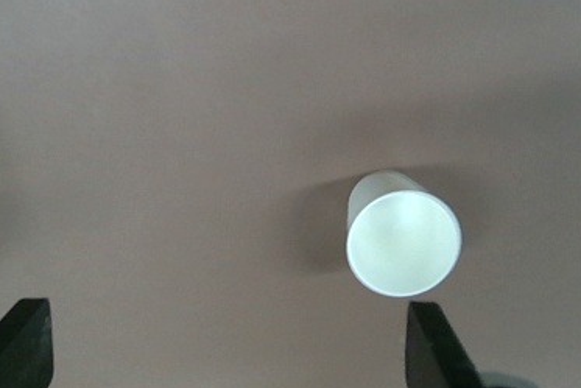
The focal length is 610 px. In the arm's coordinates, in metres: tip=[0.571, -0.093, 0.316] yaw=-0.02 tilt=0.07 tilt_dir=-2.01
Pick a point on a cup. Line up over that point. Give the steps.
Cup: at (411, 237)
Where the gripper would land: (266, 119)
Offset right in the picture ≈ 0.106 m
Offset up in the picture ≈ -0.076 m
Picture right, in the arm's axes = (cos(yaw), sin(yaw)) = (cos(-0.02), sin(-0.02)) = (1.000, -0.020)
Picture up, in the arm's axes = (-sin(yaw), cos(yaw)) = (0.020, 1.000)
Move = offset right × picture right + offset up × picture up = 0.106 × (1.000, -0.020) + (-0.076) × (0.020, 1.000) = (0.104, -0.078) m
New position = tip + move = (0.571, -0.093) + (0.104, -0.078) = (0.675, -0.171) m
Distance to move = √(0.104² + (-0.078)²) = 0.130 m
Lined up before the move (within 0.02 m)? 0.130 ≥ 0.02, so no
